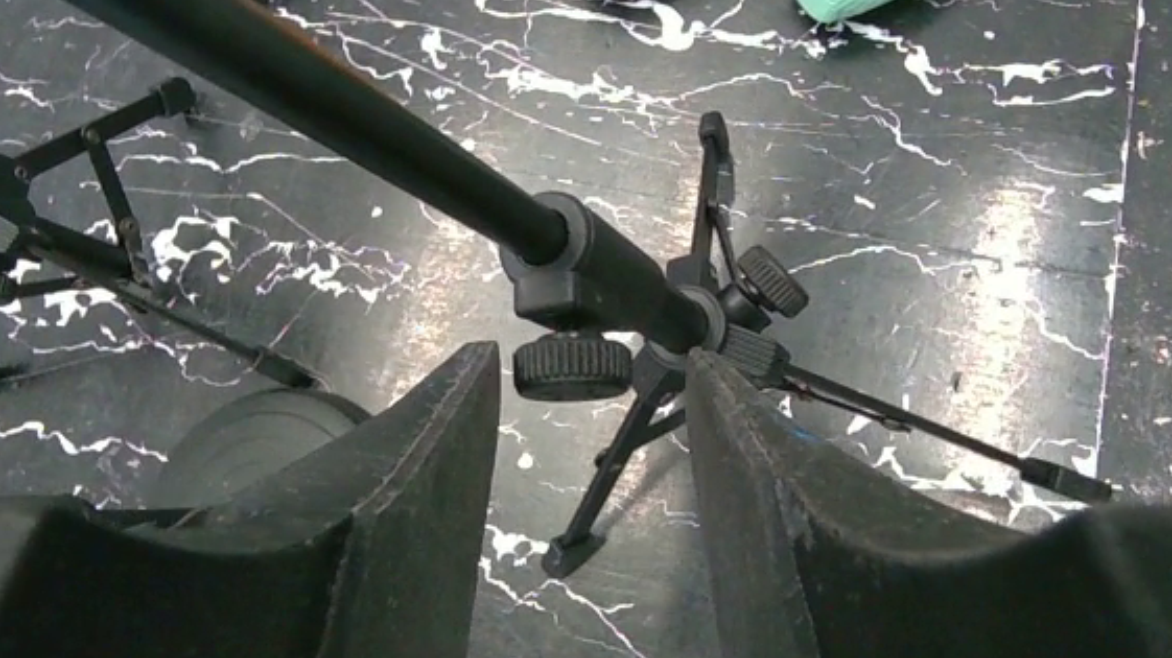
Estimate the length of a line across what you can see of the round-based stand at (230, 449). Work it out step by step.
Physical span ≈ 8.2 cm
Edges: (150, 493), (330, 395)
Apparent span = sqrt((330 - 150)^2 + (493 - 395)^2) = 205 px
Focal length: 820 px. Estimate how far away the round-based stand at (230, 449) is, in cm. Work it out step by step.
Distance from the camera = focal length * physical span / apparent span = 820 * 8.2 / 205 = 32.8 cm
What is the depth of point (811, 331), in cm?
30.7
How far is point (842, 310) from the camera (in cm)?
30.7
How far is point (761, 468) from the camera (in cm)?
8.8
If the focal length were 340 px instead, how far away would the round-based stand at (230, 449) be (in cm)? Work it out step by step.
Distance from the camera = focal length * physical span / apparent span = 340 * 8.2 / 205 = 13.6 cm
